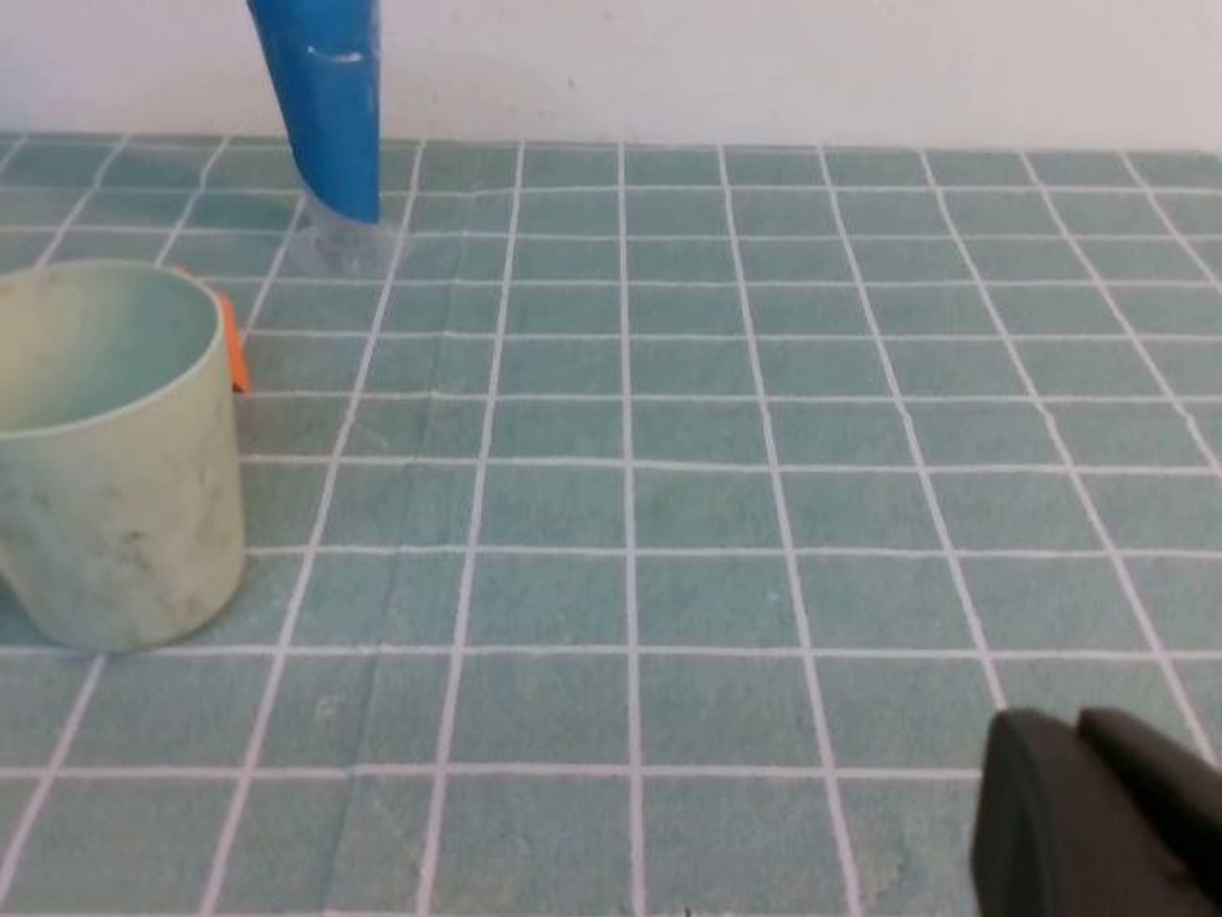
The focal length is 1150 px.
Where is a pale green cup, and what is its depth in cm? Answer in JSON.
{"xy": [115, 449], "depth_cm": 26.5}
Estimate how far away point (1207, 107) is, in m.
0.565
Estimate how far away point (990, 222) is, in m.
0.517
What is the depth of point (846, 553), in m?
0.354
